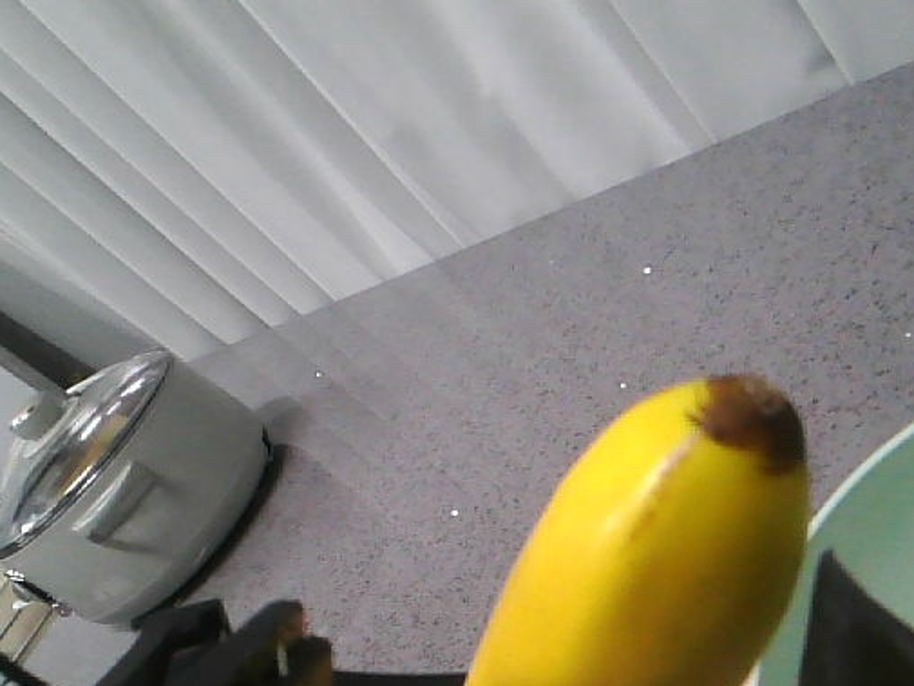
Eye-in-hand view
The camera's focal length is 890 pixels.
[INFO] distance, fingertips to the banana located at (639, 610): 0.6 inches
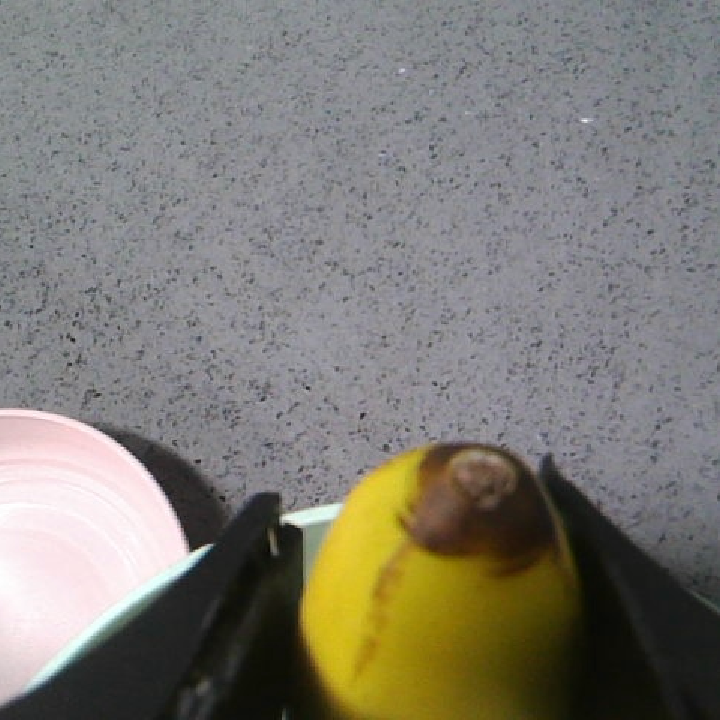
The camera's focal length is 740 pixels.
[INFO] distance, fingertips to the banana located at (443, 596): 1.6 inches
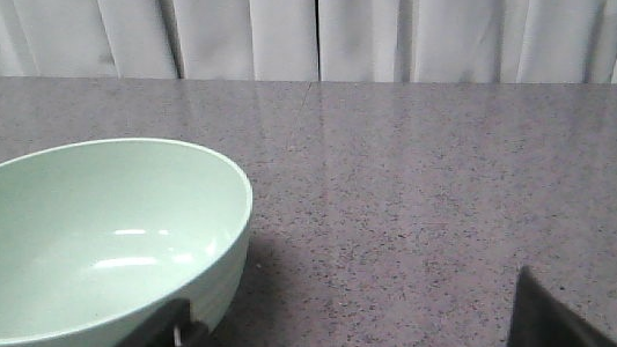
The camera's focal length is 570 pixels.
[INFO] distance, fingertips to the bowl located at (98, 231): 13.9 inches
